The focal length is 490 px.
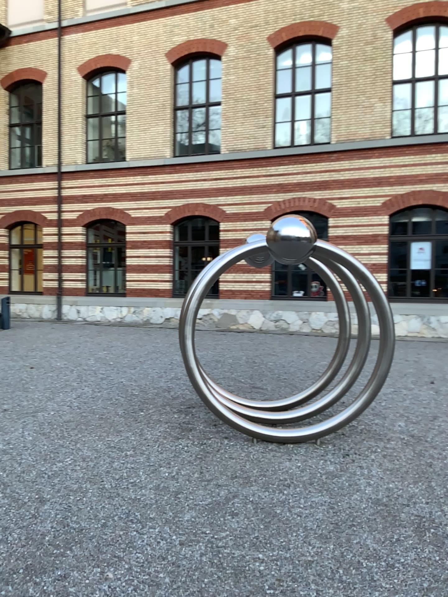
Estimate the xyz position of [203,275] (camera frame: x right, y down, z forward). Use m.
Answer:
(-0.20, -0.17, 4.86)

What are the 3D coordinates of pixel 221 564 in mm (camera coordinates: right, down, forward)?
(-8, 1501, 2717)

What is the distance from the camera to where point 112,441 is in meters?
4.61

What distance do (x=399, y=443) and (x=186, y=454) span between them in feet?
6.51

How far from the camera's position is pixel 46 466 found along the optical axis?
4.01m

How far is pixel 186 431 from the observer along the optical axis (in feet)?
16.2

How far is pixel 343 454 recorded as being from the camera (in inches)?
172

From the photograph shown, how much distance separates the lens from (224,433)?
489 centimetres

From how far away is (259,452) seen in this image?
4418 mm

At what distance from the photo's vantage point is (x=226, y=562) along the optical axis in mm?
2738

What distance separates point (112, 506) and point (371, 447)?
7.90 feet

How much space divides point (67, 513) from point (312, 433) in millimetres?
2441

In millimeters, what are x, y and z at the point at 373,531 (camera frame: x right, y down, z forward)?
(939, 1499, 3082)

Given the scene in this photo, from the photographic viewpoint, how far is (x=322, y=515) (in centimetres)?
328

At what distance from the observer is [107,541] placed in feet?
9.59
